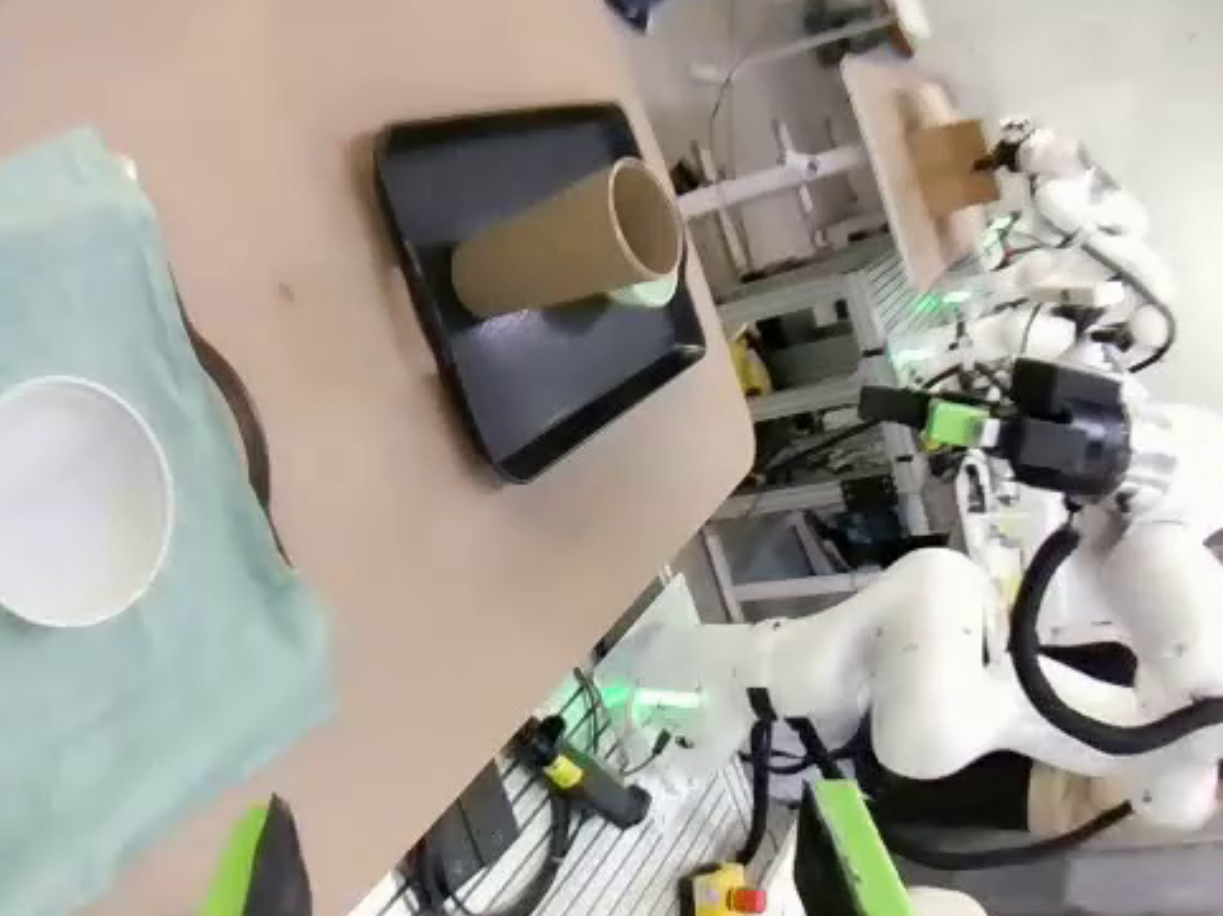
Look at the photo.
Measure longest side of the tan cup seen at (602, 234).
6.7 inches.
